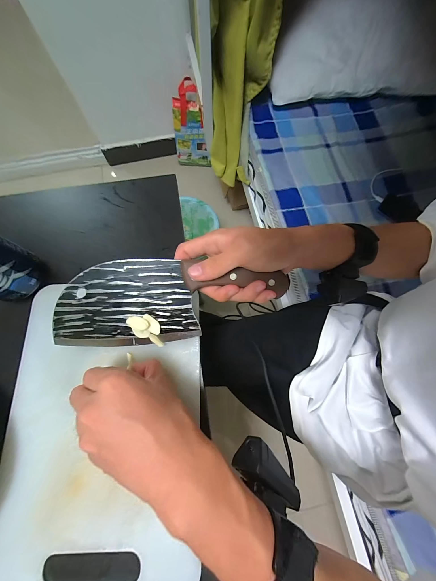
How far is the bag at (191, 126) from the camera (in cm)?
109.0
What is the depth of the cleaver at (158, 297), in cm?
23.8
